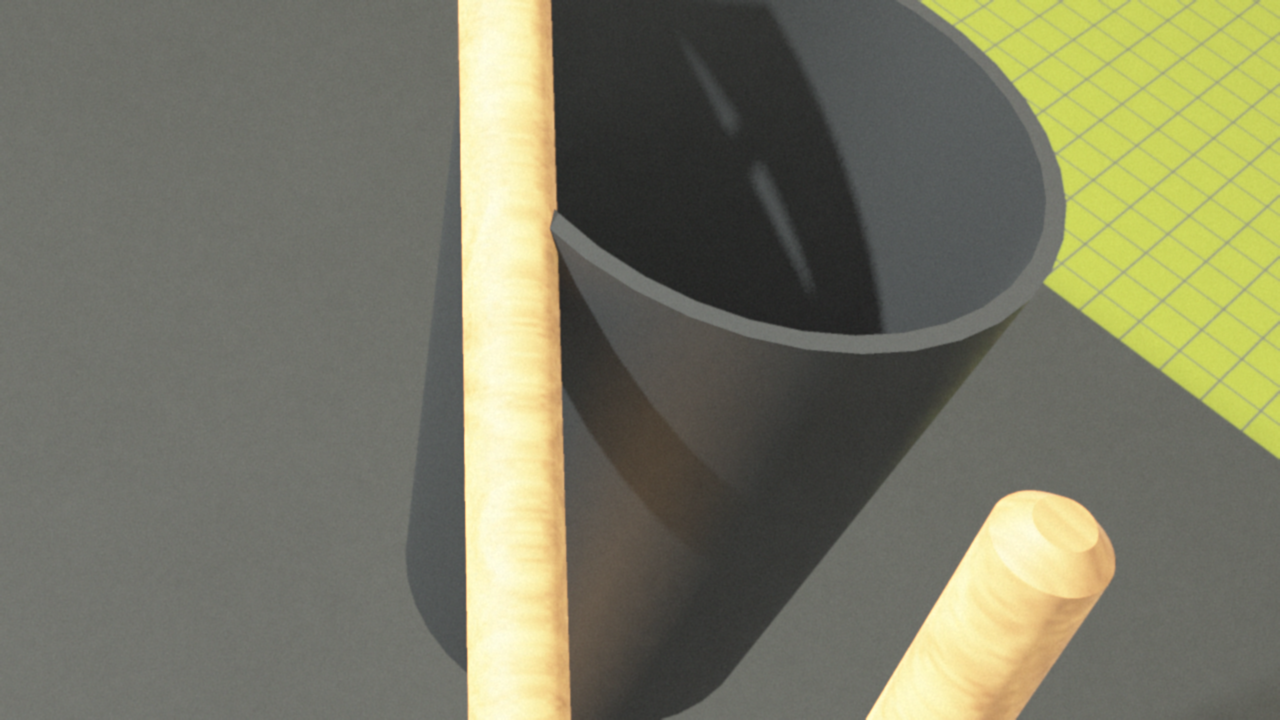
The distance of the cup at x=764, y=221 from the point at x=553, y=709 is about 12.1 cm.
The distance from the camera to the cup at x=764, y=221 comes out to 35.1 cm.
Comparing the point at x=923, y=158 and the point at x=553, y=709, the more distant object is the point at x=923, y=158.
The point at x=617, y=288 sits 26.8 cm from the camera.
The distance from the camera to the point at x=841, y=407 is 28.0 cm.
Depth-wise, of the point at x=757, y=176 and the point at x=805, y=432, the nearer is the point at x=805, y=432.
The depth of the point at x=1024, y=219 is 30.6 cm.
